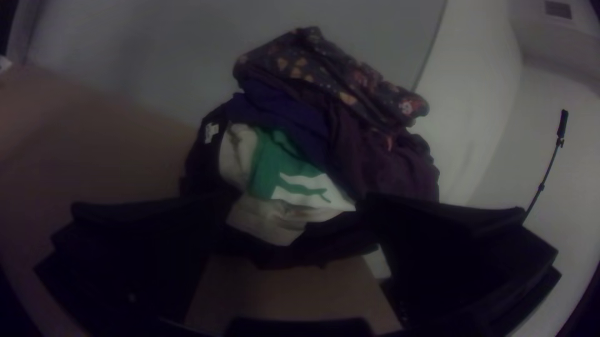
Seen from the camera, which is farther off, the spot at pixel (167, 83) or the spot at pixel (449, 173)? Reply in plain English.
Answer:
Comparing how far the spot at pixel (167, 83) and the spot at pixel (449, 173) are from the camera, the farther is the spot at pixel (449, 173).
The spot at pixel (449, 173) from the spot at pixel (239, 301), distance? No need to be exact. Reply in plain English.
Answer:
The direct distance between the spot at pixel (449, 173) and the spot at pixel (239, 301) works out to 1200 millimeters.
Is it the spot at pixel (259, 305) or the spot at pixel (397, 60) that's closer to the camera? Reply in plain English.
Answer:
Measured from the camera, the closer of the spot at pixel (259, 305) and the spot at pixel (397, 60) is the spot at pixel (259, 305).
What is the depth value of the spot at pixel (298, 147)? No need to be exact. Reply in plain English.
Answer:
From where the picture was taken, the spot at pixel (298, 147) is about 231 millimeters away.
